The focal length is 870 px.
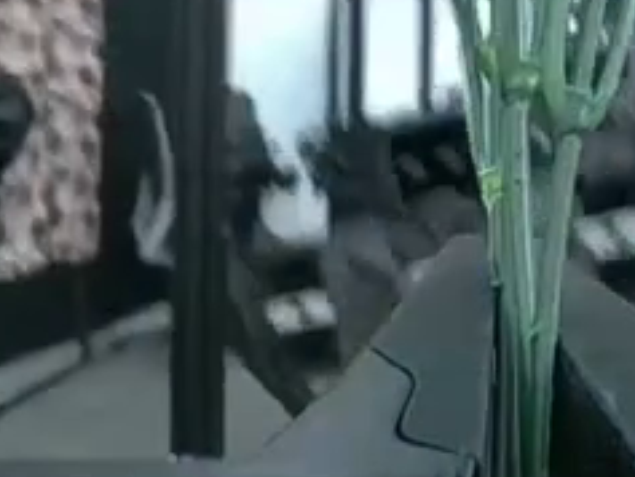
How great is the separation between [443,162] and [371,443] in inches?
15.32

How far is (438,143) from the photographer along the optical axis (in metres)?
0.445

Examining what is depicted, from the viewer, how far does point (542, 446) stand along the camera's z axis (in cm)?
8.4

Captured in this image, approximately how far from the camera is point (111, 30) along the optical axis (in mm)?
4303

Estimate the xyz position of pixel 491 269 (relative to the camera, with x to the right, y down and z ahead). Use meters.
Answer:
(0.019, 0.003, 0.093)

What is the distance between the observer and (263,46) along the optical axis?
12.314ft

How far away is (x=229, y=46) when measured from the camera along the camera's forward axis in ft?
2.323

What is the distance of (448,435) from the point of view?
0.203 feet

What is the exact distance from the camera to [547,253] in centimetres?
9.1

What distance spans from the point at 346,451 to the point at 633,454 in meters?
0.020

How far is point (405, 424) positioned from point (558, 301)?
2.8 centimetres

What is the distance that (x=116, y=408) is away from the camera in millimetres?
3551

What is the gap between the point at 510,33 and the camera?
0.287ft

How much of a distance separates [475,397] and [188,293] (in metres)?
0.675

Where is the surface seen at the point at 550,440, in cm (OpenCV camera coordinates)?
(2.2, 1.9, 8.1)

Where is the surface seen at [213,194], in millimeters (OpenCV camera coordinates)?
(-81, -37, 717)
